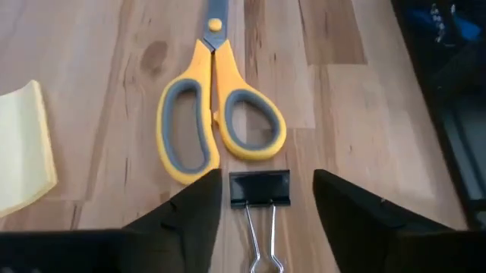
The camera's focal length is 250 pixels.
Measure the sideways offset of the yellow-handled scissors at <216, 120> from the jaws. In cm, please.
3.0 cm to the left
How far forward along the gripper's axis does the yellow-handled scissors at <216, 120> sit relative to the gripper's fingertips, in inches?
2.1 in
